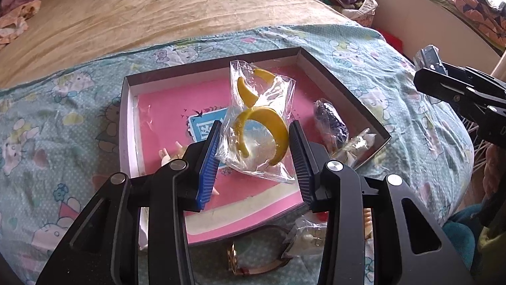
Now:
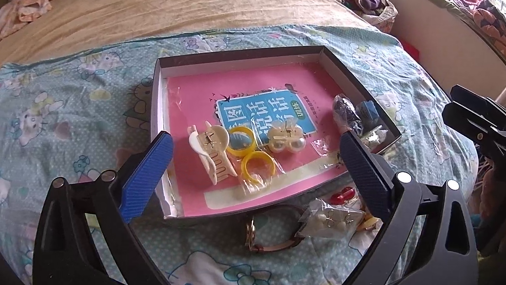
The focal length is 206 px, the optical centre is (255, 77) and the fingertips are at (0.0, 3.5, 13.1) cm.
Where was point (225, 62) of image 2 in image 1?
[196, 74]
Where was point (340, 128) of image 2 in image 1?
[323, 136]
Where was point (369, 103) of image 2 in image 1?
[352, 104]
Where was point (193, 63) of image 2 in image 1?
[163, 78]
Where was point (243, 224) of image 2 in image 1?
[225, 249]
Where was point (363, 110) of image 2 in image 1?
[347, 114]
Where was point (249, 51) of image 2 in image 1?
[221, 60]
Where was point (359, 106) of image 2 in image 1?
[342, 110]
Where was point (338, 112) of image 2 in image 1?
[319, 118]
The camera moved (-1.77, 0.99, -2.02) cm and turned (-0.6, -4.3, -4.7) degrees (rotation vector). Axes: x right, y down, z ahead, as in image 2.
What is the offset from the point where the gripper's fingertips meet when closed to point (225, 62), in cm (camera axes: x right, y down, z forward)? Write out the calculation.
In image 1: (196, 74)
Lens distortion: too large to triangulate
Depth by eye: about 32.7 cm
Right of the camera = (x - centre x) * depth / focal length = (225 - 255) * 32.7 / 206 = -4.8 cm
Down from the camera = (y - centre y) * depth / focal length = (62 - 77) * 32.7 / 206 = -2.4 cm
From the fingertips = (right, down, depth) - fingertips = (-4.8, -2.4, 32.7) - (0.0, 3.5, 13.1) = (-4.8, -5.9, 19.6) cm
Would the fingertips close on that exact spot? no
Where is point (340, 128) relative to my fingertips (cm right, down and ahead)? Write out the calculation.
In image 1: (323, 136)
Lens distortion: small
Without the rotation = (323, 136) rotated by (0.6, 4.3, 4.7) degrees = (335, 141)
Parallax in y = 141 - 128 = 13 px
Pixels from centre = 141 - 77 = 64 px
Depth = (focal length * move down - pixels from centre * move ahead) / parallax = (206 * 0.99 - 64 * (-2.02)) / 13 = (203.94 - (-129.28)) / 13 = 333.22 / 13 = 25.6 cm
Right of the camera: about 11.5 cm
Down from the camera: about 6.8 cm
From the fingertips = (right, down, depth) - fingertips = (11.5, 6.8, 25.6) - (0.0, 3.5, 13.1) = (11.5, 3.3, 12.5) cm
Would the fingertips close on that exact spot? no
